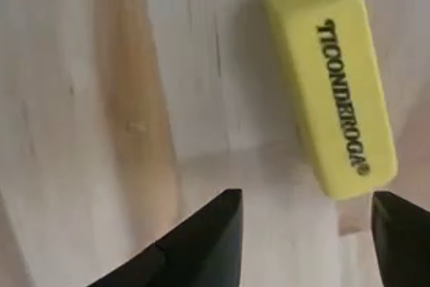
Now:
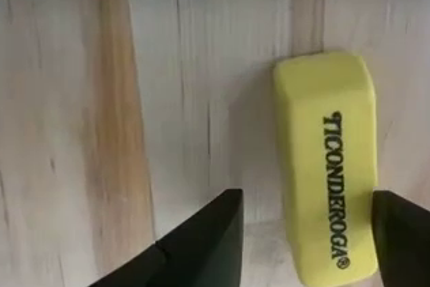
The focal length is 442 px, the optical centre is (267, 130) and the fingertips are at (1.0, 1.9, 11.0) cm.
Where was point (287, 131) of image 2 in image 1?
[287, 49]
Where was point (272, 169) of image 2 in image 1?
[280, 87]
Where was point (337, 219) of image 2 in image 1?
[349, 126]
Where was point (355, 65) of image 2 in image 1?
out of view
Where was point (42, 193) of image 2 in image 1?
[63, 121]
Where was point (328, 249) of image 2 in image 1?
[346, 158]
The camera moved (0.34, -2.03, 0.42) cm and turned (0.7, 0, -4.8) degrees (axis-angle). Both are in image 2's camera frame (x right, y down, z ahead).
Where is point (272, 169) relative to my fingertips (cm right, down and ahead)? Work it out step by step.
In image 1: (280, 87)
Lens distortion: small
With the camera's turn undone = (280, 87) rotated by (-0.7, 0, 4.8) degrees = (283, 94)
Shift in y = 94 - 169 = -75 px
Pixels from centre = 94 - 130 = -36 px
Depth = (focal length * move down - pixels from centre * move ahead) / shift = (442 * (-2.03) - (-36) * 0.42) / (-75) = (-897.26 - (-15.12)) / (-75) = -882.14 / (-75) = 11.8 cm
Right of the camera = (x - centre x) * depth / focal length = (272 - 267) * 11.8 / 442 = 0.1 cm
Down from the camera = (y - centre y) * depth / focal length = (169 - 130) * 11.8 / 442 = 1.0 cm
From the fingertips = (right, down, depth) - fingertips = (0.1, 1.0, 11.8) - (1.0, 1.9, 11.0) = (-0.9, -0.9, 0.8) cm
Would the fingertips close on that exact spot? maybe
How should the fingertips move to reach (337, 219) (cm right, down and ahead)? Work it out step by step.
In image 1: (349, 126)
Lens distortion: small
With the camera's turn undone = (349, 126) rotated by (-0.7, 0, 4.8) degrees = (349, 138)
Shift in y = 138 - 219 = -81 px
Pixels from centre = 138 - 130 = 8 px
Depth = (focal length * move down - pixels from centre * move ahead) / shift = (442 * (-2.03) - 8 * 0.42) / (-81) = (-897.26 - 3.36) / (-81) = -900.62 / (-81) = 11.1 cm
Right of the camera = (x - centre x) * depth / focal length = (337 - 267) * 11.1 / 442 = 1.8 cm
Down from the camera = (y - centre y) * depth / focal length = (219 - 130) * 11.1 / 442 = 2.2 cm
From the fingertips = (right, down, depth) - fingertips = (1.8, 2.2, 11.1) - (1.0, 1.9, 11.0) = (0.8, 0.3, 0.1) cm
Would the fingertips close on that exact spot? yes
